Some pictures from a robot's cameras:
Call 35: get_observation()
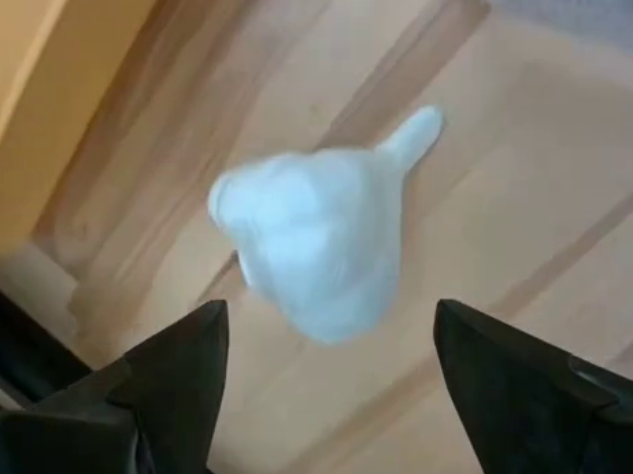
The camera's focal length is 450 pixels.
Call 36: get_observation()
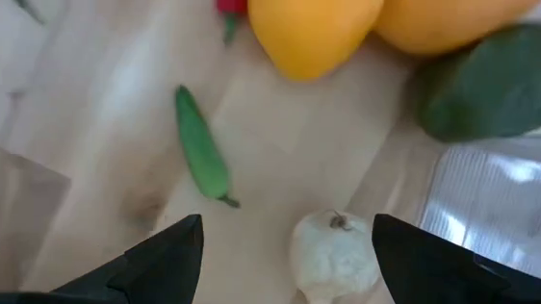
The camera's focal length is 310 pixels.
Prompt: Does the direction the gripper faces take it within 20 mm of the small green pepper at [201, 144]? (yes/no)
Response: no

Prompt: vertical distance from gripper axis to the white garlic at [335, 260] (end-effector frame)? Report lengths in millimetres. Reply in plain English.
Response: From the hand camera's perspective, the white garlic at [335, 260] is offset from the gripper centerline by 28 mm down.

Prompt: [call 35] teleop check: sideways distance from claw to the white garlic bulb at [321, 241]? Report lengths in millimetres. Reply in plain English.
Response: The side offset from the fingertips to the white garlic bulb at [321, 241] works out to 3 mm to the left.

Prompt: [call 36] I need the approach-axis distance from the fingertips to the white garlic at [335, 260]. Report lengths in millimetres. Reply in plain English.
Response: The axial distance from the jaws to the white garlic at [335, 260] is 23 mm.

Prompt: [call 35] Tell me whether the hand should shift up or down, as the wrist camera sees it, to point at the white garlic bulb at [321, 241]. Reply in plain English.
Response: In the wrist camera frame, the gripper points at the white garlic bulb at [321, 241] by going up.

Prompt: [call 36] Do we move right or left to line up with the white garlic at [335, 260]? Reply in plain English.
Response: Aligning the TCP with the white garlic at [335, 260] requires a shift to the right.

